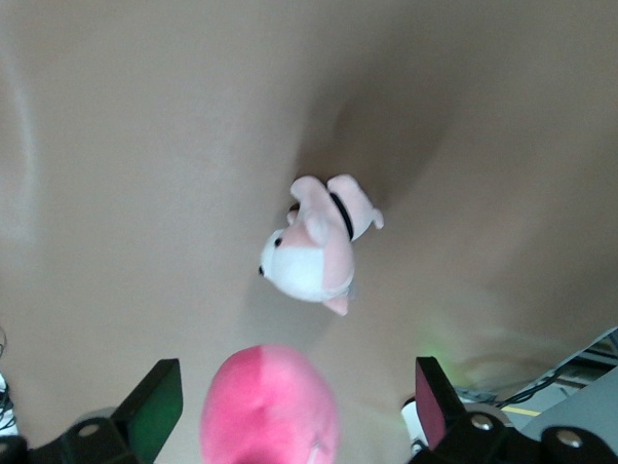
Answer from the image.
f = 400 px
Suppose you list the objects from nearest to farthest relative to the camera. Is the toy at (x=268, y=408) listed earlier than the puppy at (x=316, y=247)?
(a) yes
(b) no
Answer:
a
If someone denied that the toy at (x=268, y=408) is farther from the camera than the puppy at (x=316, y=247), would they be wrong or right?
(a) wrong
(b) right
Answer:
b
